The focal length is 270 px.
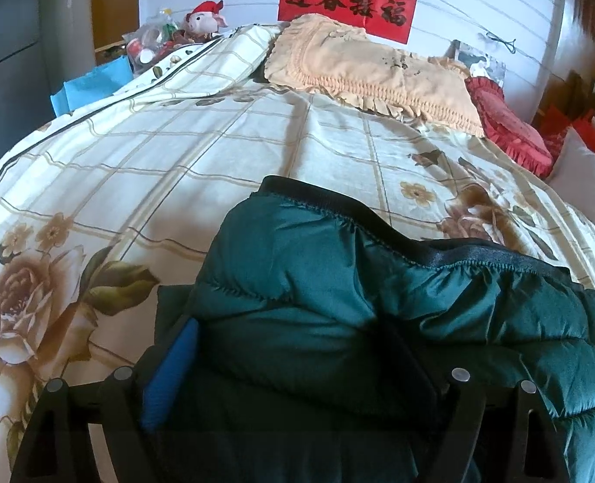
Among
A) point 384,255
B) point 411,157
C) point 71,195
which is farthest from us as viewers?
point 411,157

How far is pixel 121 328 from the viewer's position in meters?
0.137

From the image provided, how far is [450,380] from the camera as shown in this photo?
65 mm

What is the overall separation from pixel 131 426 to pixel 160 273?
0.447 feet

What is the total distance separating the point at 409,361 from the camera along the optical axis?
0.081 metres

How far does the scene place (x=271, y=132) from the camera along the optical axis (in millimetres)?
327

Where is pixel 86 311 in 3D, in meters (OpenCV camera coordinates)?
(-0.145, 0.046, 0.137)

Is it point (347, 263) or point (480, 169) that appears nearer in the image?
point (347, 263)

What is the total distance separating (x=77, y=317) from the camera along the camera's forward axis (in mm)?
132

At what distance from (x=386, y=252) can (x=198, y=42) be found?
2.854ft

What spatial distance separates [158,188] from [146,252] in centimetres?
8.3

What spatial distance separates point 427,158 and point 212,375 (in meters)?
0.354

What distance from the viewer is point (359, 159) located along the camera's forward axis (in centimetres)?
30.1

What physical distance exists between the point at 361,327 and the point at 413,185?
224mm

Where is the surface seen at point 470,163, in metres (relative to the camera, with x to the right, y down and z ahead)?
(0.288, -0.133, 0.365)

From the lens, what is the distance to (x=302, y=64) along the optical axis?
595 mm

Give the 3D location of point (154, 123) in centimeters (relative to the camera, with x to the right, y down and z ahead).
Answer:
(-22.1, -18.7, 34.3)

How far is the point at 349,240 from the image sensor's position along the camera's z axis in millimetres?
107

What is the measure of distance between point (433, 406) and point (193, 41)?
0.942 meters

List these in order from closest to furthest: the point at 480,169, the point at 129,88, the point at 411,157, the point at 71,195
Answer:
the point at 71,195, the point at 411,157, the point at 480,169, the point at 129,88

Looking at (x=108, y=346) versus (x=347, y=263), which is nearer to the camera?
(x=347, y=263)

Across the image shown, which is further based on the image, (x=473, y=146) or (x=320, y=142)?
(x=473, y=146)

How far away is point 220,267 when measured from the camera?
0.109m
